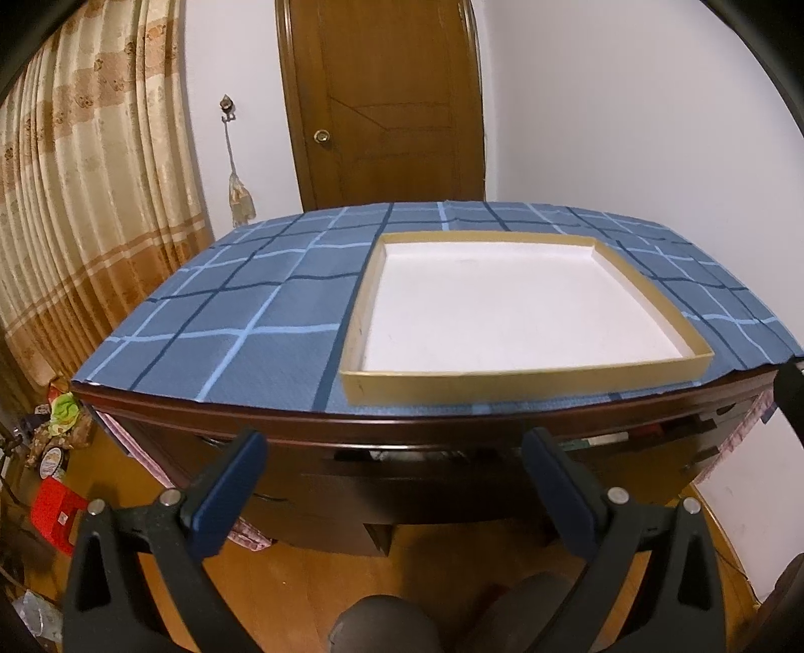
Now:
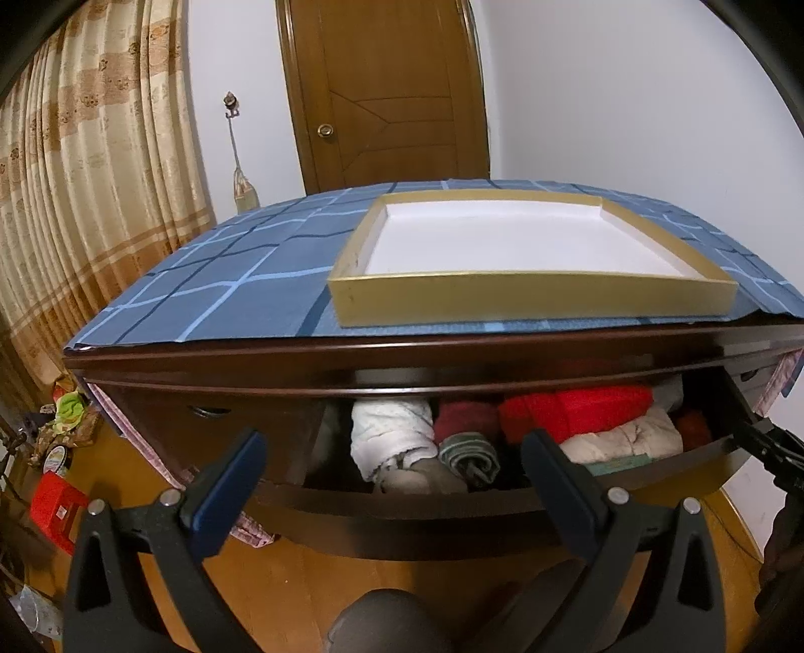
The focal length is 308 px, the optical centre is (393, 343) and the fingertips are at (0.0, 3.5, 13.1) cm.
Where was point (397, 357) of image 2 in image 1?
[398, 431]
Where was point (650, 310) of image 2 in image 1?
[622, 387]
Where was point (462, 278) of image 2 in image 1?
[455, 378]
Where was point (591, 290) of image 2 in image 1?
[569, 376]
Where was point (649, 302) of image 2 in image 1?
[621, 381]
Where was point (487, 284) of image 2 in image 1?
[476, 381]
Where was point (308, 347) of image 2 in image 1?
[321, 420]
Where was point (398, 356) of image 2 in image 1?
[399, 431]
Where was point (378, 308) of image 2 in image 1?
[383, 391]
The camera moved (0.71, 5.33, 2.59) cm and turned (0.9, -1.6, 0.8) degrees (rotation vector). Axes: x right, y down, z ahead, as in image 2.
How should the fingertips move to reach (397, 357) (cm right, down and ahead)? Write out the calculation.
Match in image 1: (398, 431)
Lens distortion: small
With the camera's turn undone = (398, 431) rotated by (-0.9, 1.6, -0.8) degrees = (408, 436)
Disparity in y = 436 - 357 = 79 px
Pixels from centre = 436 - 343 = 93 px
Depth = (focal length * move down - pixels from centre * move ahead) / disparity = (308 * 5.33 - 93 * 2.59) / 79 = (1641.64 - 240.87) / 79 = 1400.77 / 79 = 17.7 cm
Right of the camera = (x - centre x) * depth / focal length = (397 - 393) * 17.7 / 308 = 0.2 cm
Down from the camera = (y - centre y) * depth / focal length = (357 - 343) * 17.7 / 308 = 0.8 cm
From the fingertips = (right, down, depth) - fingertips = (0.2, 0.8, 17.7) - (0.0, 3.5, 13.1) = (0.2, -2.7, 4.6) cm
Is that point where the fingertips would close? no
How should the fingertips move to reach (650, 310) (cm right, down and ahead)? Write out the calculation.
Match in image 1: (622, 387)
Lens distortion: too large to triangulate
Depth by eye ≈ 14.6 cm
Right of the camera ≈ 16.7 cm
Down from the camera ≈ -2.2 cm
From the fingertips = (right, down, depth) - fingertips = (16.7, -2.2, 14.6) - (0.0, 3.5, 13.1) = (16.7, -5.7, 1.5) cm
Is that point where the fingertips would close? no
